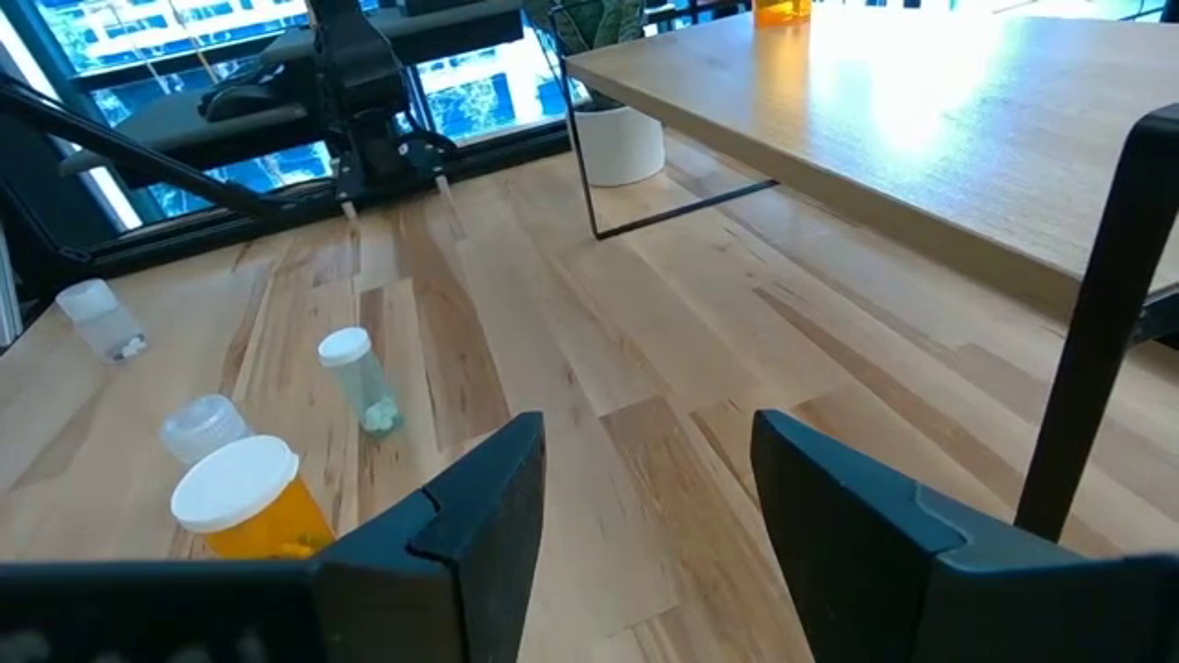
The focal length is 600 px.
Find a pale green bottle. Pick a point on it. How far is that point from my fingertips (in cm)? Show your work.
Where the fingertips would meet: at (656, 435), depth ≈ 10.9 cm
Pale green bottle: at (360, 378), depth ≈ 32.1 cm
Forward = object depth - fingertip depth = 32.1 - 10.9 = 21.2 cm
Right of the fingertips ≈ -13.9 cm
Down from the fingertips ≈ 0.6 cm
Straight-line distance = sqrt(forward^2 + right^2 + down^2) = sqrt(21.2^2 + (-13.9)^2 + 0.6^2) = 25.4 cm
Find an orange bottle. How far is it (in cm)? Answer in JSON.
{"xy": [240, 494], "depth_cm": 23.0}
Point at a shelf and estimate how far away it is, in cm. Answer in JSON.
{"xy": [922, 111], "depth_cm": 21.4}
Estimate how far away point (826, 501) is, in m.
0.078
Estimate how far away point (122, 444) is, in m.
0.382
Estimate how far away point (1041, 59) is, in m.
0.240
